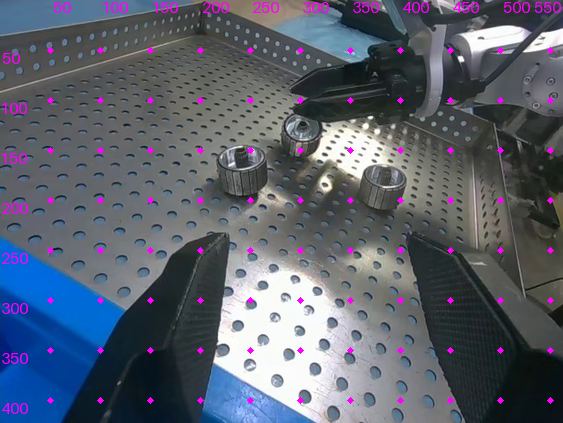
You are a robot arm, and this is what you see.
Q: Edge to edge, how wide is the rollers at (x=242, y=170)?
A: 3.5 centimeters
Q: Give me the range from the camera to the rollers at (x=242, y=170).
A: 24.0 centimeters
